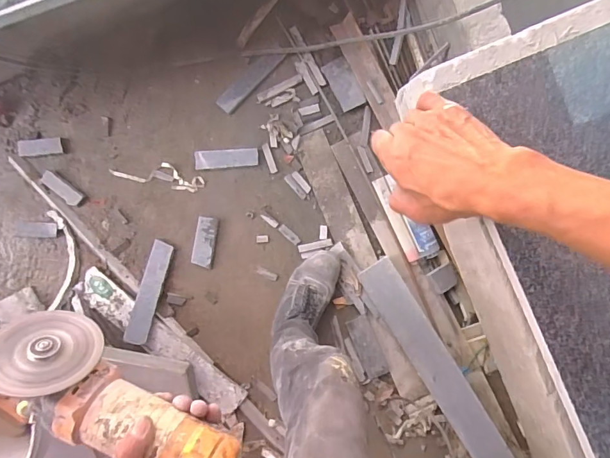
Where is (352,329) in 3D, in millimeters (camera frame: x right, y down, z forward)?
(135, 284, 1225)

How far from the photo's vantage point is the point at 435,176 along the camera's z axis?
37.1cm

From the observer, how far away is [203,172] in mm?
1234

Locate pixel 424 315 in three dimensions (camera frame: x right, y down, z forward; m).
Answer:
(0.332, 0.241, 1.188)

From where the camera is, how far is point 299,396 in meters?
0.71

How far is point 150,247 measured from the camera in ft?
4.05

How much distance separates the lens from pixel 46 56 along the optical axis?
115.2cm

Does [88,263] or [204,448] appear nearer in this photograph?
[204,448]

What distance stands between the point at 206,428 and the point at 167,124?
0.97 meters

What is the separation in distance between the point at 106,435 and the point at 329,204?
882mm

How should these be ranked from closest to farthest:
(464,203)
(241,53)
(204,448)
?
(464,203), (204,448), (241,53)

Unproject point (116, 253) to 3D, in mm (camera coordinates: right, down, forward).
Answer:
(-526, 67, 1244)

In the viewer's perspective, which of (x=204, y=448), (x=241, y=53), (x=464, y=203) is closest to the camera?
(x=464, y=203)

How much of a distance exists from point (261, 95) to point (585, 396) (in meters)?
1.04

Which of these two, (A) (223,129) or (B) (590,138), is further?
(A) (223,129)

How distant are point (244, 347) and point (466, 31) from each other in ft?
3.31

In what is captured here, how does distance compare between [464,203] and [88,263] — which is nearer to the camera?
[464,203]

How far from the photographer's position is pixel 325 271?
3.783 feet

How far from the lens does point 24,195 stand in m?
1.24

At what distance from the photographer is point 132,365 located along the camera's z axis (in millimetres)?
1080

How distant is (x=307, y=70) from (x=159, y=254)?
0.66m

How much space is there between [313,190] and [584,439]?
0.90 metres

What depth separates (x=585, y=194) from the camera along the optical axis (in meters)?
0.29
